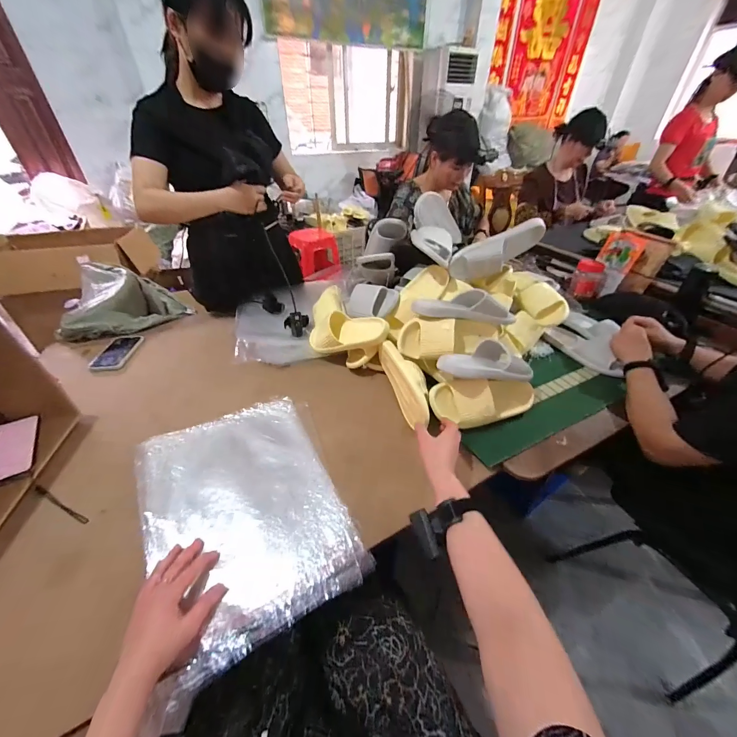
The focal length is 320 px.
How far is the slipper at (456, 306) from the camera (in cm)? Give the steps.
Edges: (411, 305), (513, 315)
Real size across the line of sight ≈ 25.8 cm
Size in pixels = √((513 − 411)² + (315 − 305)²) = 102 px
Distance = focal length × real size ÷ size in pixels = 320 × 25.8 ÷ 102 = 80.9 cm
